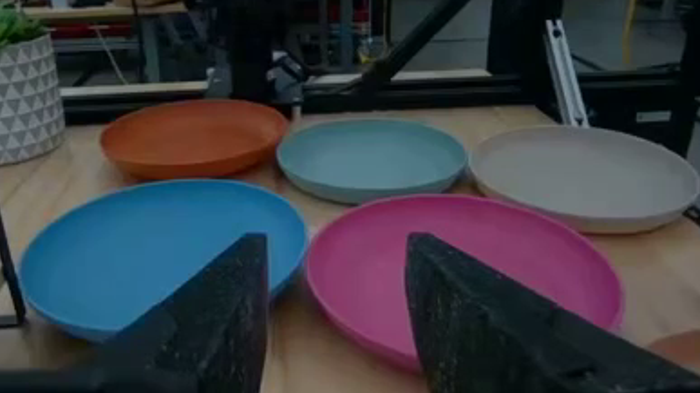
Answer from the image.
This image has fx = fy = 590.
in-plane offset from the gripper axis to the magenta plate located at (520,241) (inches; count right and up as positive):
(6, -6)
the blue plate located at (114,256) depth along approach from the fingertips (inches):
12
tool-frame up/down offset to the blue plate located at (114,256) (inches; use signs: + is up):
-7
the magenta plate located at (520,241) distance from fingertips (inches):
14
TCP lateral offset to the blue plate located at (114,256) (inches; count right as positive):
-6
